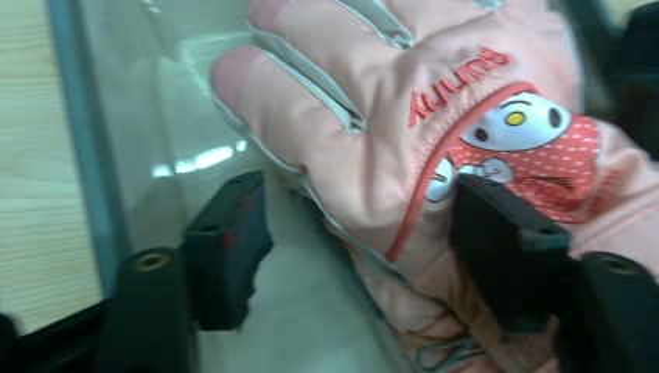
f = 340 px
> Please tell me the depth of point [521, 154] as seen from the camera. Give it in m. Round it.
Around 0.09 metres.
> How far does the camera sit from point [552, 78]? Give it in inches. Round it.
It's roughly 4 inches from the lens.
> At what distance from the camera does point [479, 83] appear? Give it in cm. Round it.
Estimated at 8 centimetres.
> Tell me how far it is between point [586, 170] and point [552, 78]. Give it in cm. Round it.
Looks like 3 centimetres.
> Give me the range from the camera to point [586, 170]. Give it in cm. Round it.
Somewhere near 8 centimetres.
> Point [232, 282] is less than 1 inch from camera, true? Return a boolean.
False
